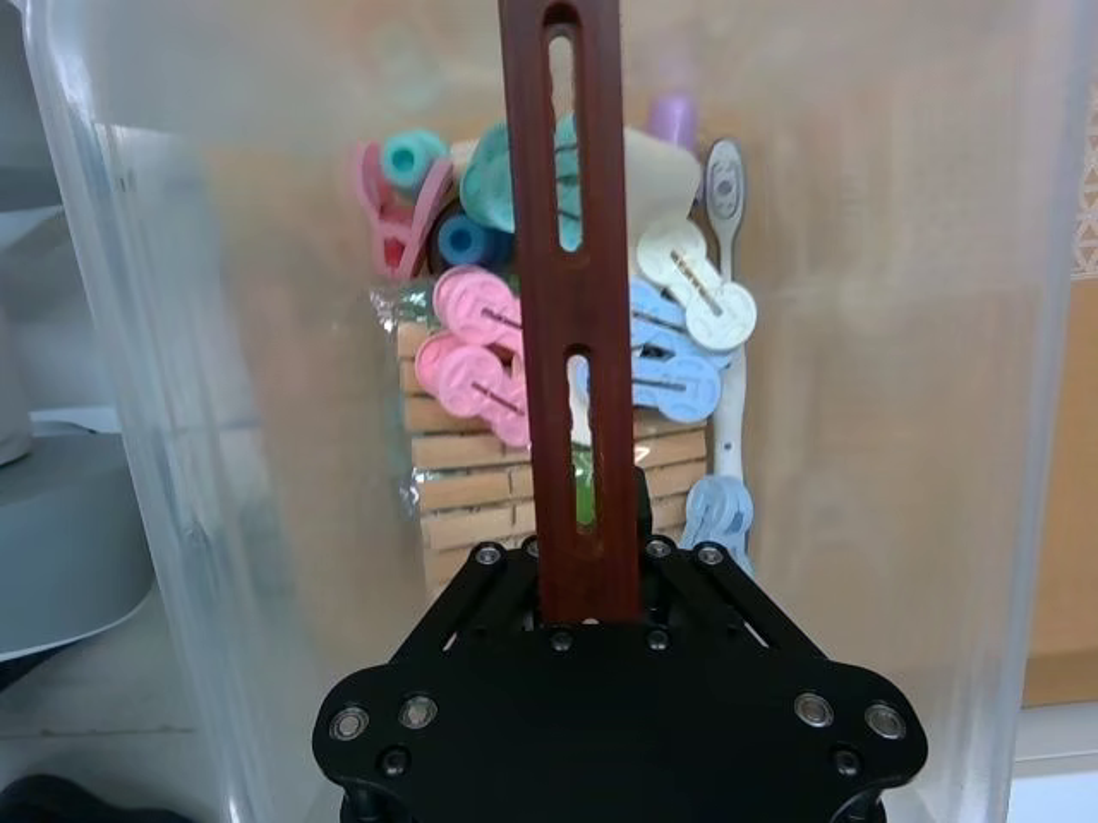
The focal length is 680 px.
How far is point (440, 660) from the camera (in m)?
0.121
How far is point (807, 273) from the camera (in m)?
0.297
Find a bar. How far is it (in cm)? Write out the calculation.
Pixel: (567, 309)
Endpoints: (524, 313), (627, 309)
Size in the image = √((627 - 524)² + (313 - 309)²) = 103 px
Real size ≈ 2.0 cm
Depth = focal length · real size / size in the image = 680 · 2.0 / 103 = 13.2 cm
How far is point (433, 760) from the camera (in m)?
0.104
